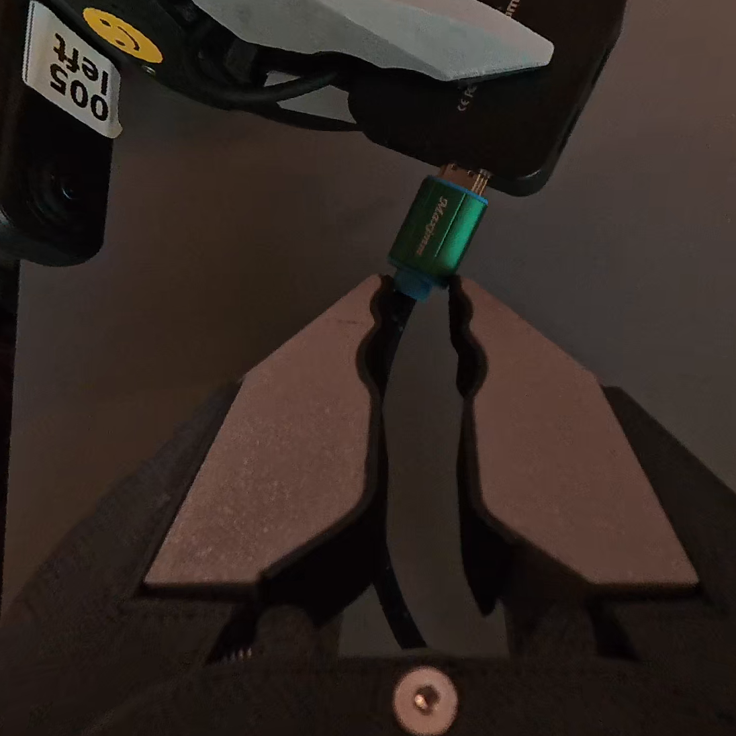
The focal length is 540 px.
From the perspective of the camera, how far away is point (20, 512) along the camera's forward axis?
253mm

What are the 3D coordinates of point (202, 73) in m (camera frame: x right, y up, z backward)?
(-0.056, 0.103, -0.187)

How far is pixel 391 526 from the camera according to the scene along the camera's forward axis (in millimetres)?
190

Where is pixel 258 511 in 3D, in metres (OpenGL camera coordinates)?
(-0.014, -0.019, -0.076)

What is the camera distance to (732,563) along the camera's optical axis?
64mm

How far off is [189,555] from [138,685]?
15 millimetres

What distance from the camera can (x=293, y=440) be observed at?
0.09 metres

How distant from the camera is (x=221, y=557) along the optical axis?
2.77 inches

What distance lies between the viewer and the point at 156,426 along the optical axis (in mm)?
238

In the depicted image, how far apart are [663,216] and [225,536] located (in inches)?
6.91

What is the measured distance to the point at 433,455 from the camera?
189mm

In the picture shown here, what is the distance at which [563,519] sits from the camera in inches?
2.78

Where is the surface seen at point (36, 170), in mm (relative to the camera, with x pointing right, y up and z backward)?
(-102, 63, -177)

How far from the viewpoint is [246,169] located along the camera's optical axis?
9.96 inches

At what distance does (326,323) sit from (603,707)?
8.1 centimetres
